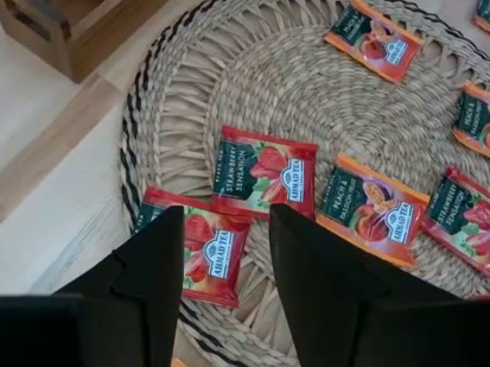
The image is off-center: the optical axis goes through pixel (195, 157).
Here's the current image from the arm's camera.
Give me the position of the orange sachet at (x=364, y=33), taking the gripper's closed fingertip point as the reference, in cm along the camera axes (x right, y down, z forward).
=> [14.5, -13.2, 23.8]
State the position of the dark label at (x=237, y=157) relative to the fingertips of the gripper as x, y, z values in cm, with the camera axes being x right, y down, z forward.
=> [2.2, -2.0, 17.1]
